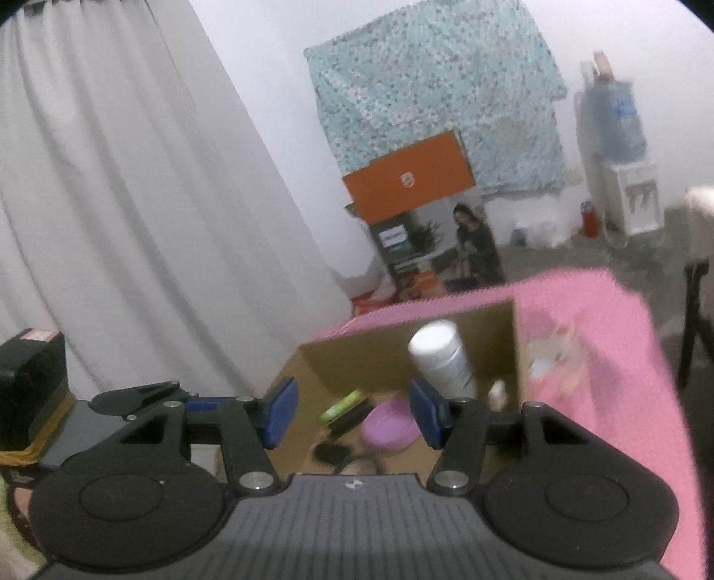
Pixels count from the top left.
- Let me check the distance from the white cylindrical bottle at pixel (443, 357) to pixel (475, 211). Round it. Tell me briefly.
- About 0.93m, straight-line.
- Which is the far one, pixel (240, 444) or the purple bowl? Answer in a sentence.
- The purple bowl, it's more distant.
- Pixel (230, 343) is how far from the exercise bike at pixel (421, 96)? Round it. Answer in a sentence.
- I can't find the exercise bike in this picture.
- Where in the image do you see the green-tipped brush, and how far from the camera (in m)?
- (342, 408), 0.45m
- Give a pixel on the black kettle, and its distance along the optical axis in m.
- I can't tell, because I don't see any black kettle.
